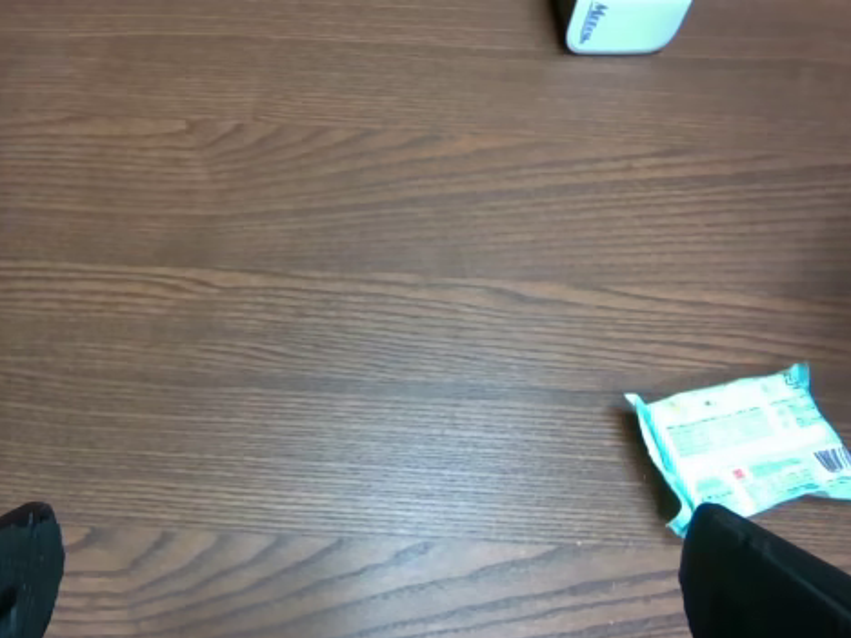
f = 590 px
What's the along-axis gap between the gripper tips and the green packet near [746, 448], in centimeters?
Roughly 19.9 centimeters

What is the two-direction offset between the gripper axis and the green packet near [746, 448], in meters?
0.219 meters to the right / 0.135 meters down

